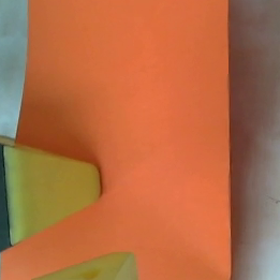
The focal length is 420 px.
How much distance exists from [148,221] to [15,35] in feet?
0.736

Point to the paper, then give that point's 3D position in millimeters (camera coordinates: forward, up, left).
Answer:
(134,76), at (166, 25, 2)

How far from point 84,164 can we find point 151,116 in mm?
32

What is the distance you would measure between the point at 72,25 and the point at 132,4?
26 mm

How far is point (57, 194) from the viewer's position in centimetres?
16.1

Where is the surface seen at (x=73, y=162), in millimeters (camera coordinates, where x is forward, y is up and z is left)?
(167, -8, 24)

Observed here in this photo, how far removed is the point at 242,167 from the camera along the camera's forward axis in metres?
0.192

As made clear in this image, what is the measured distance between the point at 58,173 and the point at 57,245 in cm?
3.2

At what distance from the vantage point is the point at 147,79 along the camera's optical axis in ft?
0.538

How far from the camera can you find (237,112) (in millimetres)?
193

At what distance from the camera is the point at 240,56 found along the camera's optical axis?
0.623ft

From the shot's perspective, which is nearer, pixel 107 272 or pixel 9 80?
pixel 107 272

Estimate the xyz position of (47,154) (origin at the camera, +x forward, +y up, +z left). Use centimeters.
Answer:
(16.5, -0.5, 3.3)

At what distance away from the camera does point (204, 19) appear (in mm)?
152

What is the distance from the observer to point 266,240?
184 mm

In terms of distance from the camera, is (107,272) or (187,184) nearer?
(107,272)

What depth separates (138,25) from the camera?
0.162 meters
